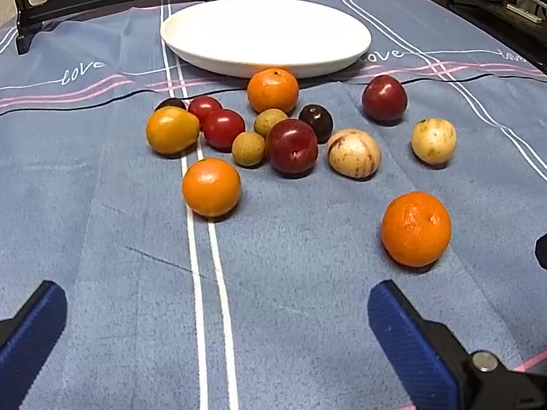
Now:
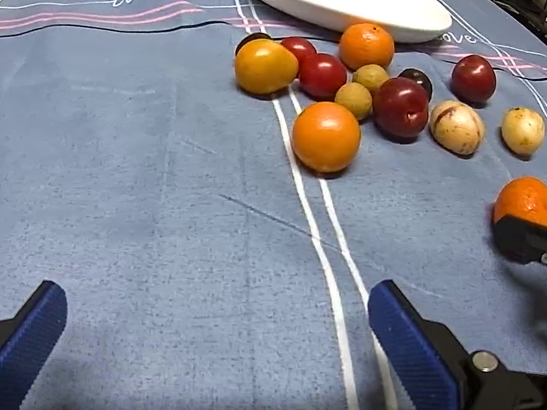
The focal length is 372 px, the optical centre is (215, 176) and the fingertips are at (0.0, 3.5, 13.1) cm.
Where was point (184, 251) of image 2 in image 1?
[96, 291]
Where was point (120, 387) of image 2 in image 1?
[49, 387]
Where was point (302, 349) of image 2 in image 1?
[171, 359]
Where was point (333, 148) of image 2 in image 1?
[211, 198]
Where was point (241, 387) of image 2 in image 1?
[126, 386]
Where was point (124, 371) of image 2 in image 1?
[53, 376]
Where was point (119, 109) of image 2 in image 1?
[58, 183]
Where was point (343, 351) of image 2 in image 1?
[200, 360]
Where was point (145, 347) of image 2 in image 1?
[66, 360]
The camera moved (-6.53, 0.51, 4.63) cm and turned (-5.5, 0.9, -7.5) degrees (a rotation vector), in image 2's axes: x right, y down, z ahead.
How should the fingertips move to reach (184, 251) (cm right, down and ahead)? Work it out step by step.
Match in image 1: (96, 291)
Lens distortion: too large to triangulate
Estimated depth: about 15.5 cm
Right of the camera = (x - centre x) * depth / focal length = (184 - 215) * 15.5 / 372 = -1.3 cm
Down from the camera = (y - centre y) * depth / focal length = (251 - 176) * 15.5 / 372 = 3.1 cm
From the fingertips = (right, down, depth) - fingertips = (-1.3, 3.1, 15.5) - (0.0, 3.5, 13.1) = (-1.3, -0.4, 2.4) cm
Would the fingertips close on that exact spot? no
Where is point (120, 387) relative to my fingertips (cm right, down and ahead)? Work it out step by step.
Match in image 1: (49, 387)
Lens distortion: too large to triangulate
Estimated depth: about 11.2 cm
Right of the camera: about -3.3 cm
Down from the camera: about 7.4 cm
From the fingertips = (right, down, depth) - fingertips = (-3.3, 7.4, 11.2) - (0.0, 3.5, 13.1) = (-3.3, 3.9, -1.9) cm
Would the fingertips close on that exact spot? no
